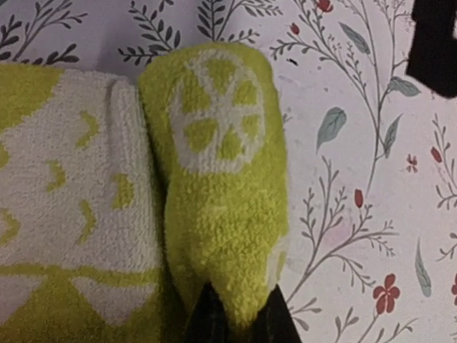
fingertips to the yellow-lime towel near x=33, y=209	2.5 inches
